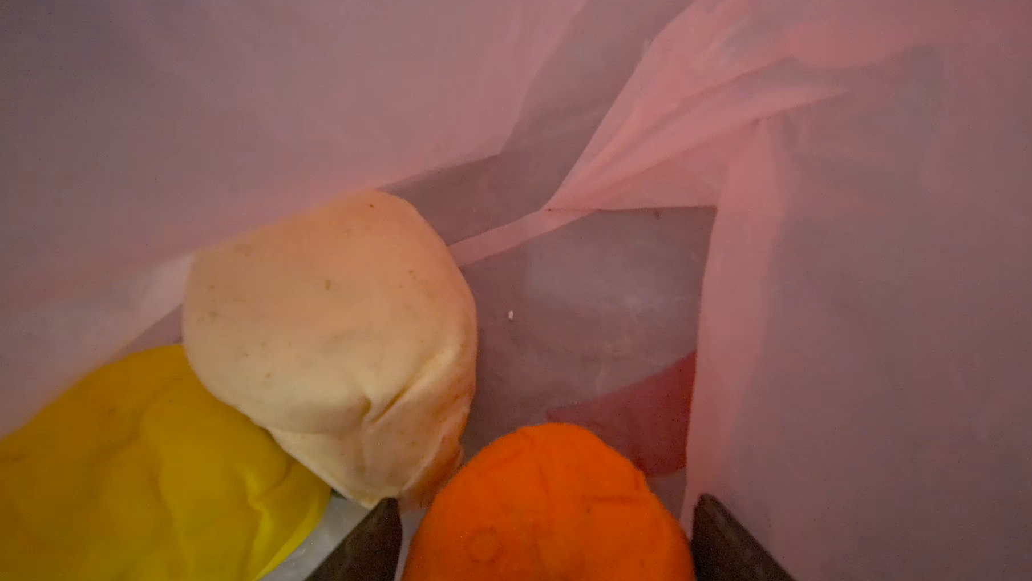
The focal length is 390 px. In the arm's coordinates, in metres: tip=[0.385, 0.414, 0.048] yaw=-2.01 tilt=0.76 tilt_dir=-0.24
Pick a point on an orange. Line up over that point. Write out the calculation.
Orange: at (544, 556)
Spot straight below the gripper: (536, 522)
Gap right in the image ~ 0.004 m
Gap up in the image ~ -0.002 m
Image right, in the arm's axes = (cos(yaw), sin(yaw)) = (cos(-2.01), sin(-2.01)) = (-0.425, -0.905)
Image up, in the arm's axes = (-sin(yaw), cos(yaw)) = (0.905, -0.425)
Move = gap right * image right + gap up * image up = 0.004 * (-0.425, -0.905) + (-0.002) * (0.905, -0.425) = (-0.004, -0.003) m
New position = tip + move = (0.385, 0.414) + (-0.004, -0.003) = (0.381, 0.411) m
Length of the move = sqrt((-0.004)**2 + (-0.003)**2) = 0.005 m
Lined up before moving (within 0.02 m)? 0.005 < 0.02, so yes
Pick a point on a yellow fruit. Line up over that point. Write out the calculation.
Yellow fruit: at (142, 491)
Spot straight below the gripper: (536, 522)
Gap right in the image ~ -0.081 m
Gap up in the image ~ 0.010 m
Image right, in the arm's axes = (cos(yaw), sin(yaw)) = (cos(-2.01), sin(-2.01)) = (-0.425, -0.905)
Image up, in the arm's axes = (-sin(yaw), cos(yaw)) = (0.905, -0.425)
Move = gap right * image right + gap up * image up = -0.081 * (-0.425, -0.905) + 0.010 * (0.905, -0.425) = (0.043, 0.069) m
New position = tip + move = (0.385, 0.414) + (0.043, 0.069) = (0.428, 0.483) m
Length of the move = sqrt(0.043**2 + 0.069**2) = 0.081 m
Lined up before moving (within 0.02 m)? 0.081 >= 0.02, so no
